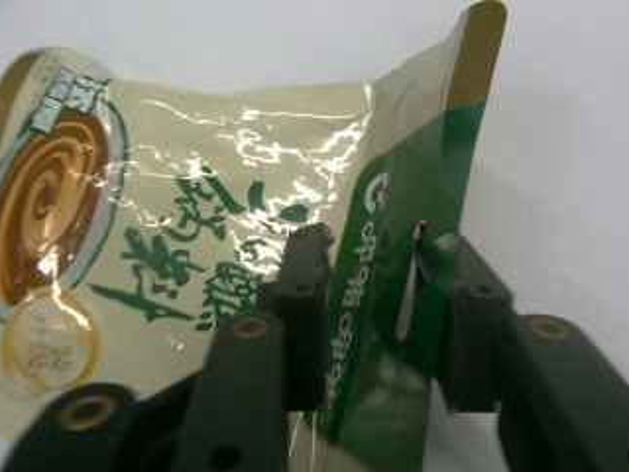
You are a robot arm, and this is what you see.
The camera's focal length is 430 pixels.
**Question:** distance between the point at (553, 83) and the point at (370, 81)?
a) 2.3 inches b) 1.3 inches
**Answer:** a

**Question:** Which is further into the scene, the point at (217, 24) or the point at (370, 81)?
a) the point at (217, 24) b) the point at (370, 81)
**Answer:** a

**Question:** If I'm looking through this camera, how far away is the point at (124, 209)?
a) 5.0 inches b) 3.1 inches c) 1.9 inches
**Answer:** a

**Question:** As seen in the photo, which lies farther from the camera: the point at (553, 83) or the point at (626, 362)?
a) the point at (626, 362) b) the point at (553, 83)
**Answer:** b

**Question:** Estimate the distance from the camera to the point at (370, 156).
a) 2.4 inches b) 10.9 inches c) 5.1 inches d) 1.1 inches
**Answer:** c

